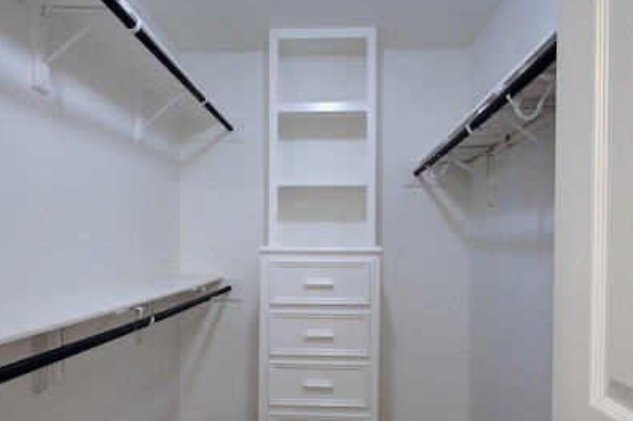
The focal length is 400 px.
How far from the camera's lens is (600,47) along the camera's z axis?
50cm

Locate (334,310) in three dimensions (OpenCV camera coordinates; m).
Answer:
(0.08, 0.49, 1.86)

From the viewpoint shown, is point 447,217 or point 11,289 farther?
point 447,217

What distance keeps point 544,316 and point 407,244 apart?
928mm

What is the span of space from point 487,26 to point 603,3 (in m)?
1.84

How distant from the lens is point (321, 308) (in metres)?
1.86

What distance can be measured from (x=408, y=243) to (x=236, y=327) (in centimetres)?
112

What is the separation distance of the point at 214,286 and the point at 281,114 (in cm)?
105

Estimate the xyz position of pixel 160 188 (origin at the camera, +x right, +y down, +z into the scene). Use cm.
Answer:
(-82, -10, 209)

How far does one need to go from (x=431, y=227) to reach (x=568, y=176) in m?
1.77

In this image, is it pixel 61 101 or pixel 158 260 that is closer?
pixel 61 101

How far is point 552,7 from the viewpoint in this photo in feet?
4.94

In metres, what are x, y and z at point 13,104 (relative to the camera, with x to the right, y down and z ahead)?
(-0.84, -0.28, 1.12)

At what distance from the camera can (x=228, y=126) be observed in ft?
7.36

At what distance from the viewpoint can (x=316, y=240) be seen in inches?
90.0

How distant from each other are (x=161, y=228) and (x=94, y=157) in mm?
657

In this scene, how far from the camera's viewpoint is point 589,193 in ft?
1.63

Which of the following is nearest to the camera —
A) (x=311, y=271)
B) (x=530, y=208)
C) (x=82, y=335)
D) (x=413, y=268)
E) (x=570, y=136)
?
(x=570, y=136)

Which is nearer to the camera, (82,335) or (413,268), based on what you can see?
(82,335)

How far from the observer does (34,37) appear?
47.1 inches

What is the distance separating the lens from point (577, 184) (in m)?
0.52

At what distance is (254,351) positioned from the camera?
2.24 meters

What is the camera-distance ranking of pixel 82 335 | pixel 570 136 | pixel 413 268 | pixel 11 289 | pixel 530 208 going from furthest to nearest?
1. pixel 413 268
2. pixel 530 208
3. pixel 82 335
4. pixel 11 289
5. pixel 570 136
